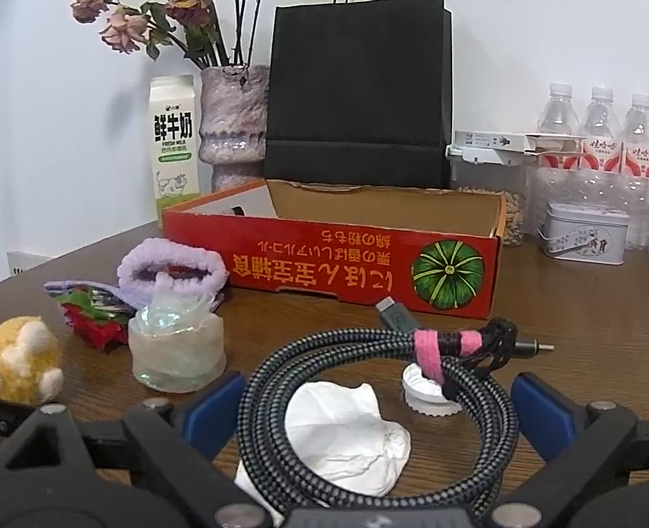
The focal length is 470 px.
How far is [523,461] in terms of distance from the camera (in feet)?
0.668

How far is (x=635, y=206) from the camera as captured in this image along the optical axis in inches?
21.78

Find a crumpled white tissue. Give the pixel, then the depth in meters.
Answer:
[349, 433], 0.222 meters

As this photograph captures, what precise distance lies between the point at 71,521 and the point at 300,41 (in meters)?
0.659

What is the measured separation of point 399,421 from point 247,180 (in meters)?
0.528

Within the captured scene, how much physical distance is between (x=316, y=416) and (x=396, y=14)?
0.516 metres

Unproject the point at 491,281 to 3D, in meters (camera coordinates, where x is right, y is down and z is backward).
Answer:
(0.132, 0.014, -0.358)

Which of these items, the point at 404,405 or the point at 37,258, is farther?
the point at 37,258

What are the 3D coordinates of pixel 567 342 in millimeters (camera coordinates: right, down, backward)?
(187, 61, -326)

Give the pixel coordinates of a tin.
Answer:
[584, 232]

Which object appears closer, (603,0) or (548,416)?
(548,416)

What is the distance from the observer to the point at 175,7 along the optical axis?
0.555m

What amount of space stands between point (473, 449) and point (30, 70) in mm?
1290

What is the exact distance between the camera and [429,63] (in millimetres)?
544

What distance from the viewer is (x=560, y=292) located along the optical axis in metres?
0.427

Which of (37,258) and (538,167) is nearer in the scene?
(538,167)

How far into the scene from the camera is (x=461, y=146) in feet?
1.867

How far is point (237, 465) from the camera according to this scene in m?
0.212

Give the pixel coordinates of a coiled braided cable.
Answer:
[379,380]

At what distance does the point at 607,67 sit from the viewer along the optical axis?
1.813 feet
